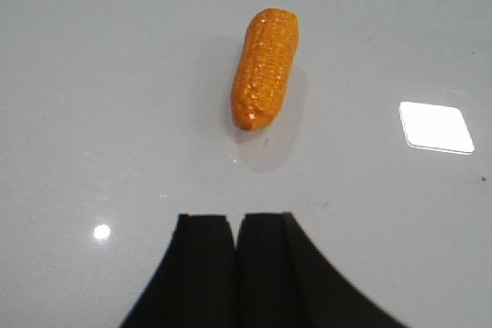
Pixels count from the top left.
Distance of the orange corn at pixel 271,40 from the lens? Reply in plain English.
The orange corn at pixel 271,40 appears at a camera distance of 34.3 cm.
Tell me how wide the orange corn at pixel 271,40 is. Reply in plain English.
The real-world width of the orange corn at pixel 271,40 is close to 3.7 cm.
